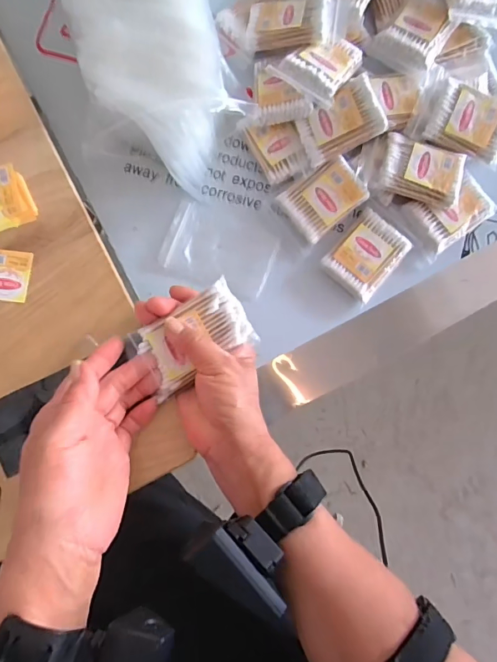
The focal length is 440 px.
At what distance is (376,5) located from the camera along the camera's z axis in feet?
1.470

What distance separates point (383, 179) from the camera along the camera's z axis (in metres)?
0.406

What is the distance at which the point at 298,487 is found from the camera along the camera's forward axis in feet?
0.971

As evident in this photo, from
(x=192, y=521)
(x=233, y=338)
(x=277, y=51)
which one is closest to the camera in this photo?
(x=233, y=338)

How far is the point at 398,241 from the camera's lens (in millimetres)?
417

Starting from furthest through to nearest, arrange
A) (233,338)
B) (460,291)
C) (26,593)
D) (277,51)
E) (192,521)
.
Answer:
(460,291) > (277,51) > (192,521) > (233,338) > (26,593)

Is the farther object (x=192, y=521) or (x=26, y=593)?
(x=192, y=521)

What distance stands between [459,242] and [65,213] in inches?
14.43

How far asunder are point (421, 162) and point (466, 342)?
0.578 m

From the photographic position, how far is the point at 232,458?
0.315m

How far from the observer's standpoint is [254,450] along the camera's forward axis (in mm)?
309

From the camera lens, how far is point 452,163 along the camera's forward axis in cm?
40.8

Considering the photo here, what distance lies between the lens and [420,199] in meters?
0.406

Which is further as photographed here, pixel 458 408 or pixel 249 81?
pixel 458 408

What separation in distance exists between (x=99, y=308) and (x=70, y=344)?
37 mm

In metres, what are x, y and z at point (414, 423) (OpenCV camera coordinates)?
(0.330, 0.184, 0.876)

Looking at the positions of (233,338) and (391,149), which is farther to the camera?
(391,149)

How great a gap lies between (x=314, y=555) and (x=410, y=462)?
64.9 cm

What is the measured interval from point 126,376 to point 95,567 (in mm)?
127

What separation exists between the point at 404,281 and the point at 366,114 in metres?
0.160

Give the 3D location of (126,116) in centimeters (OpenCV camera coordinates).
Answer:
(-10.3, -18.0, 36.8)

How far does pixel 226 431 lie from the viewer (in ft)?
1.030

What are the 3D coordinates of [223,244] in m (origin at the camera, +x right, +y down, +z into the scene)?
(-0.025, -0.085, 0.430)
